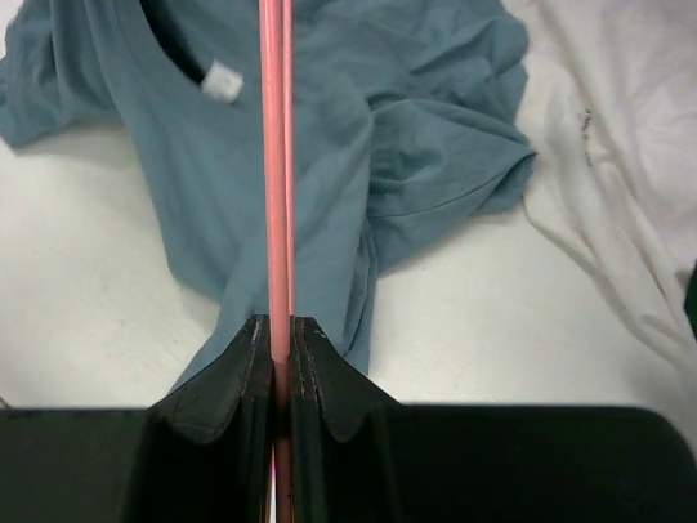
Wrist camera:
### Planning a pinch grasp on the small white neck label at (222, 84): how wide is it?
0.032 m.

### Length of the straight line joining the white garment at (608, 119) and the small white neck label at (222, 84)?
0.324 m.

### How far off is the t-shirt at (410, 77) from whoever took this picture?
0.432 m.

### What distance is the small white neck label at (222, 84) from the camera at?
0.432 m.

